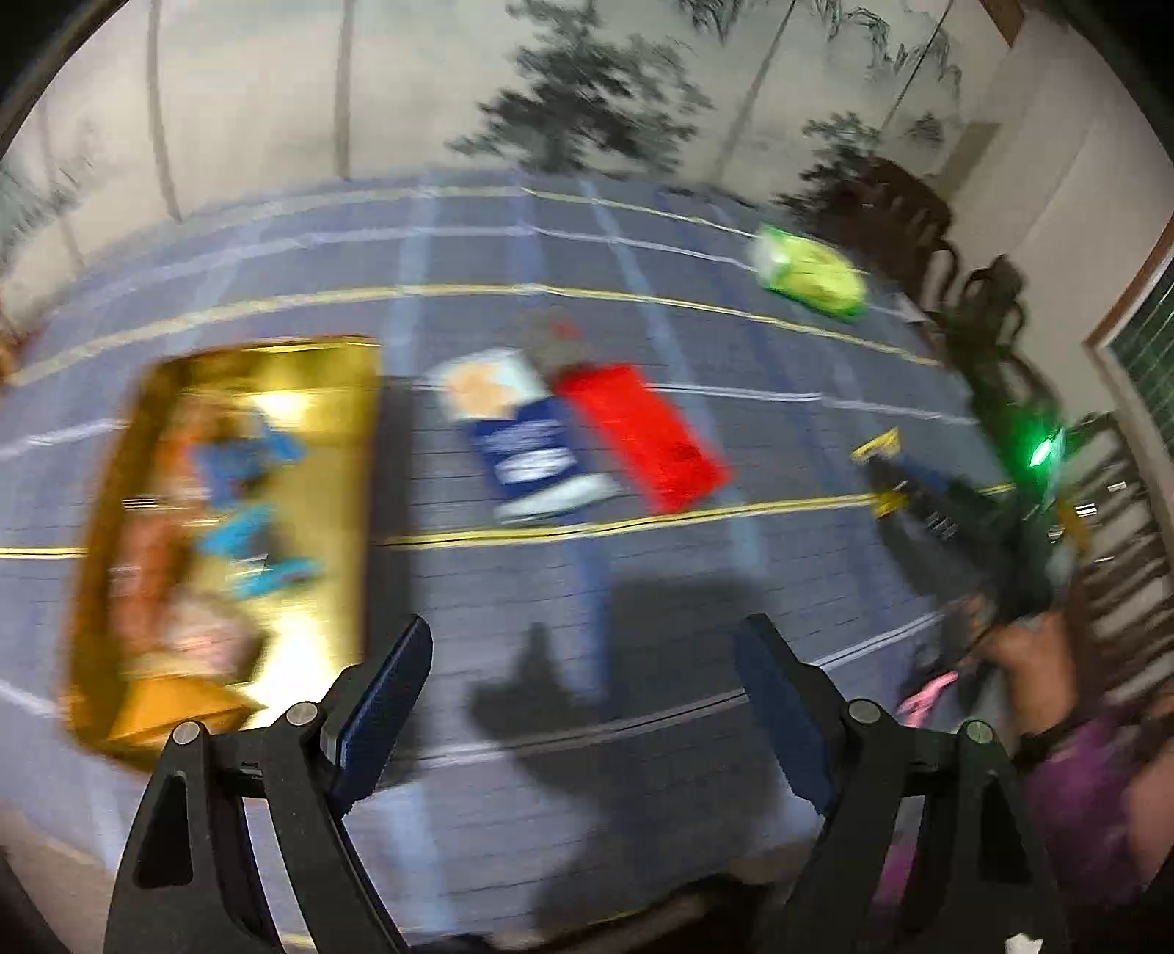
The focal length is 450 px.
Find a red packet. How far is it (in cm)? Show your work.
Pixel: (642, 428)
Endpoints: (588, 367), (698, 498)
Span in the image = √((698 − 588)² + (498 − 367)²) = 171 px
Physical span ≈ 12.3 cm
Distance = focal length × physical span / span in the image = 450 × 12.3 / 171 = 32.4 cm
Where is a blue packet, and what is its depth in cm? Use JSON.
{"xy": [491, 392], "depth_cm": 28.4}
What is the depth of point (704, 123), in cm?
91.3
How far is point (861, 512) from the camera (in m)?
0.330
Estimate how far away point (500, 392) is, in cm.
28.6
